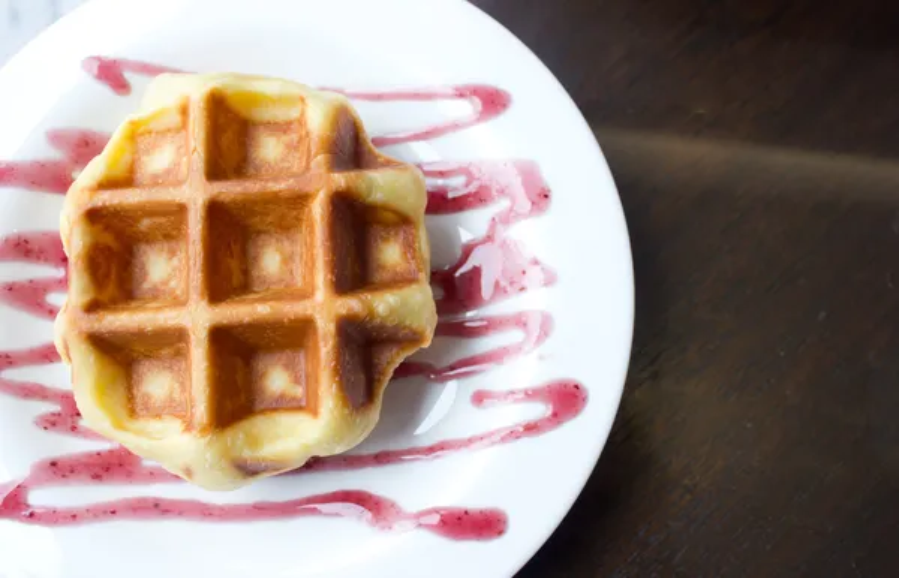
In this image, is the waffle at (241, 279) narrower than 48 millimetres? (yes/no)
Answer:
No
